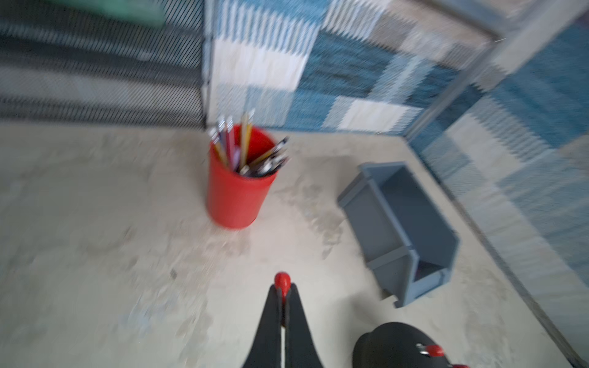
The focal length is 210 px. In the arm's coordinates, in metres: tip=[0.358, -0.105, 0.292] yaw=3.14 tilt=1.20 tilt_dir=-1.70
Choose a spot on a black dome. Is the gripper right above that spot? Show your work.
Black dome: at (392, 342)
Spot straight below the gripper: (225, 343)
Gap right in the image ≈ 0.219 m
Gap up in the image ≈ -0.001 m
Image right, in the arm's axes = (cos(yaw), sin(yaw)) = (cos(3.14), sin(3.14)) = (-1.000, 0.002)
Image up, in the arm's axes = (-sin(yaw), cos(yaw)) = (-0.002, -1.000)
Move = gap right · image right + gap up · image up = 0.219 · (-1.000, 0.002) + (-0.001) · (-0.002, -1.000) = (-0.219, 0.001) m
Target = tip + move = (0.358, -0.105) + (-0.219, 0.001) = (0.139, -0.104) m
Distance to move = √((-0.219)² + 0.001²) = 0.219 m
Lined up (within 0.02 m)? 0.219 ≥ 0.02, so no
